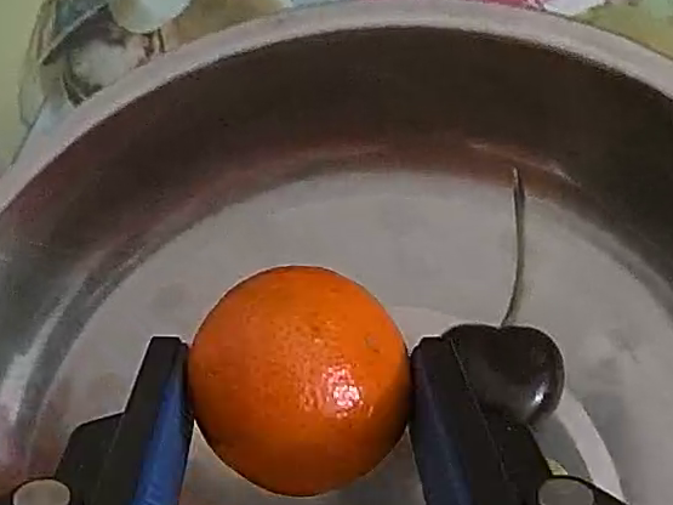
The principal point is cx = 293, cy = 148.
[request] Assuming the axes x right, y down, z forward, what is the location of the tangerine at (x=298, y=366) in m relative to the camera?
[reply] 0.001, 0.028, 0.104
